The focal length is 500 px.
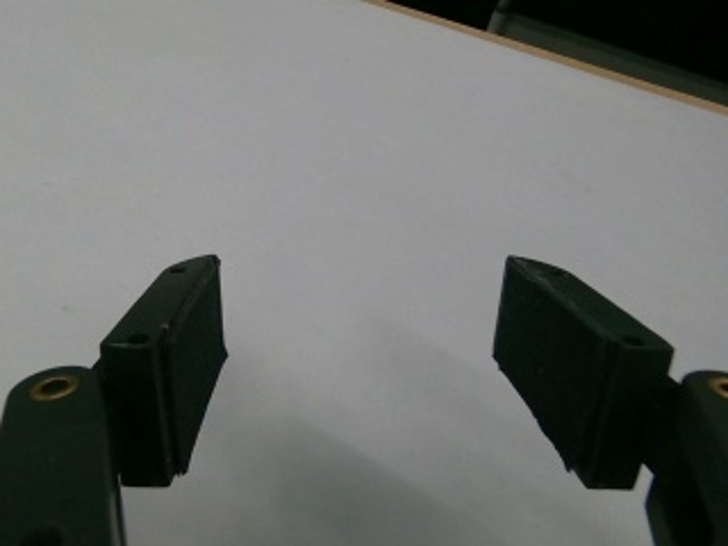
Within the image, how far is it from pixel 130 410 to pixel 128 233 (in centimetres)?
11.0

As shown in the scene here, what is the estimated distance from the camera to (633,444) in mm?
73

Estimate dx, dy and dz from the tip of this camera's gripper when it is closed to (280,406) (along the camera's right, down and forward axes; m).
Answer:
(-0.020, 0.028, 0.015)

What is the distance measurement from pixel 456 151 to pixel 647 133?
0.445ft

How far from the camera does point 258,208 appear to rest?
183 millimetres

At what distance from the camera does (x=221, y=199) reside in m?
0.182

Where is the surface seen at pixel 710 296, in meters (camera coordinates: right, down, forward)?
(0.131, 0.009, 0.200)

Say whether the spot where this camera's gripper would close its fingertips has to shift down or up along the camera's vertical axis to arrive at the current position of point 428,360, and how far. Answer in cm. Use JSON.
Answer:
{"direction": "down", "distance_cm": 2.0}

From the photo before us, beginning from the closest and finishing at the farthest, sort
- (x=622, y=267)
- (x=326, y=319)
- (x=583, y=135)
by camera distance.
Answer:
(x=326, y=319)
(x=622, y=267)
(x=583, y=135)

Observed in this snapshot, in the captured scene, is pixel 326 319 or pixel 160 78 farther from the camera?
pixel 160 78

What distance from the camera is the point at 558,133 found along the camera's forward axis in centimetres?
27.8

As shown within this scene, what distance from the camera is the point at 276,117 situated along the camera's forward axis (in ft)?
0.764

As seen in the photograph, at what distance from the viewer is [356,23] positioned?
0.347 metres

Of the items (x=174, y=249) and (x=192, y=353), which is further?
(x=174, y=249)

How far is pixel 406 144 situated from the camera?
23.8cm

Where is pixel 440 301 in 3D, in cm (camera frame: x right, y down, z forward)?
(2.5, 0.9, 16.8)

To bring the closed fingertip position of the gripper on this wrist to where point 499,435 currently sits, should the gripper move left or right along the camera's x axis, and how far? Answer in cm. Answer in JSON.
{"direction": "right", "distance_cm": 3.8}

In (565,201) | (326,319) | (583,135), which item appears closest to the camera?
(326,319)

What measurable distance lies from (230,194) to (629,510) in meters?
0.157

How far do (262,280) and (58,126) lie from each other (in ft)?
0.394

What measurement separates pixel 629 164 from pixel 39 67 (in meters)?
0.300

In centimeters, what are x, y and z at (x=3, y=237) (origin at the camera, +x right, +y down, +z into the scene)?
(-11.6, -1.1, 14.7)

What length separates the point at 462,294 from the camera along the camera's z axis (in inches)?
6.79

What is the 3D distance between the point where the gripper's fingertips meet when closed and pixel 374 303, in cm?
4.8

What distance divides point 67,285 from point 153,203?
4.6cm

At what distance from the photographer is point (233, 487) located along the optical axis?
0.363 ft
